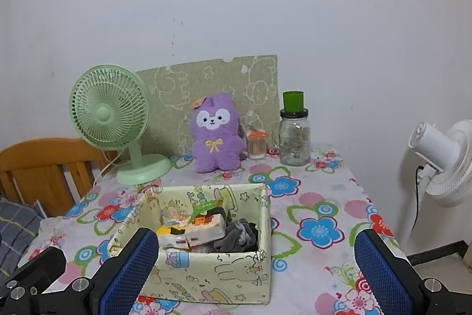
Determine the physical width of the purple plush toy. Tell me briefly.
Edge to edge, the purple plush toy spans 13.1 cm.

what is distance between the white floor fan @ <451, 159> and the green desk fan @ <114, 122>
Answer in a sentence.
The distance of the white floor fan @ <451, 159> from the green desk fan @ <114, 122> is about 90.6 cm.

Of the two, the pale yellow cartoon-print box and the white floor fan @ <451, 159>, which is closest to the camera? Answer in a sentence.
Between the pale yellow cartoon-print box and the white floor fan @ <451, 159>, the one that comes first in depth is the pale yellow cartoon-print box.

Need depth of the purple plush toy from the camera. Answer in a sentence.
The camera depth at the purple plush toy is 64.0 cm.

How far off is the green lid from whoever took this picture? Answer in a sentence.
The camera is separated from the green lid by 59.3 cm.

